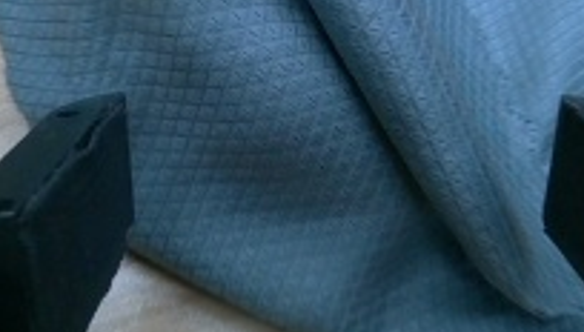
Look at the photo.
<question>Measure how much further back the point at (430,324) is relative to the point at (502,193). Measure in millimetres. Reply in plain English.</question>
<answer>The front-to-back separation from the point at (502,193) back to the point at (430,324) is 29 millimeters.</answer>
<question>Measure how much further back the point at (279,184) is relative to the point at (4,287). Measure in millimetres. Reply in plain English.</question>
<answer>The front-to-back separation from the point at (4,287) back to the point at (279,184) is 44 millimeters.</answer>
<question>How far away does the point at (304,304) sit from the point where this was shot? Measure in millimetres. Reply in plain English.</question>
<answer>The distance between the lens and the point at (304,304) is 114 millimeters.</answer>
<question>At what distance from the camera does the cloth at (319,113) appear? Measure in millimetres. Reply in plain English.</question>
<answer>The camera sees the cloth at (319,113) at a depth of 104 millimeters.</answer>
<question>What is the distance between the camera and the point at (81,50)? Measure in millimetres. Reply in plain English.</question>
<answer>Seen from the camera, the point at (81,50) lies at a depth of 109 millimeters.</answer>
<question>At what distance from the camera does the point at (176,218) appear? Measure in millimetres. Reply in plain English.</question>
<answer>The estimated depth of the point at (176,218) from the camera is 115 millimeters.</answer>
